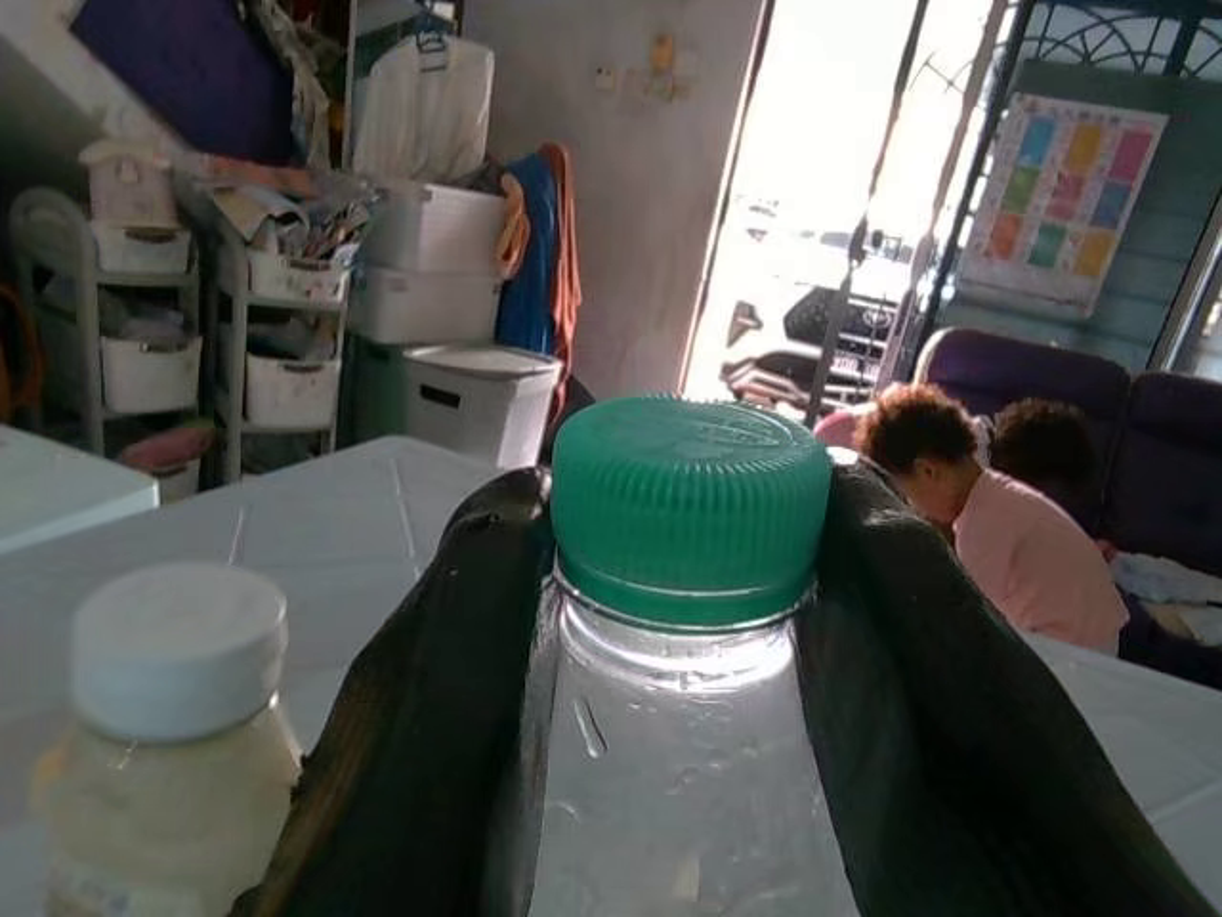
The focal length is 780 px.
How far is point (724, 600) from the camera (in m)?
0.08
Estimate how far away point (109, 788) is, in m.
0.14
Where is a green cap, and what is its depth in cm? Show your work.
Location: (690, 507)
Endpoints: (551, 502), (821, 526)
Size in the image = sqrt((821 - 551)**2 + (526 - 502)**2) = 271 px
Real size ~ 2.8 cm
Depth = focal length * real size / size in the image = 780 * 2.8 / 271 = 8.1 cm
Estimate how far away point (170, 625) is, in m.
0.14
